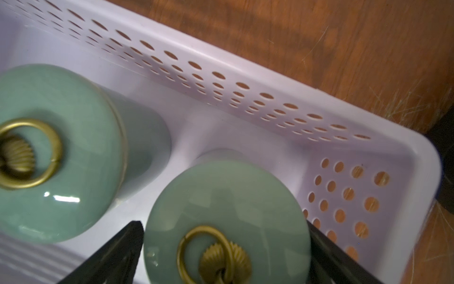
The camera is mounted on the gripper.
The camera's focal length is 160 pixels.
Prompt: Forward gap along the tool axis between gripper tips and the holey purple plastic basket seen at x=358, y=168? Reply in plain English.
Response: I'd say 2.5 cm.

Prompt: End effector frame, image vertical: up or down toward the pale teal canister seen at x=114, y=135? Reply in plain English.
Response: Nudge it up.

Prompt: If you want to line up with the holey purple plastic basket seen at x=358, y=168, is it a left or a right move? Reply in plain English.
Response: Right, as far as I can tell.

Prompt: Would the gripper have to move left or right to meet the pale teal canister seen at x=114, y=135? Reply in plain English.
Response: Left, no doubt.

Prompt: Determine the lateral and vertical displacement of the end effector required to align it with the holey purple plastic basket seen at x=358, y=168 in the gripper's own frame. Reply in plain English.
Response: Move the gripper 9.1 cm right and 2.5 cm up.

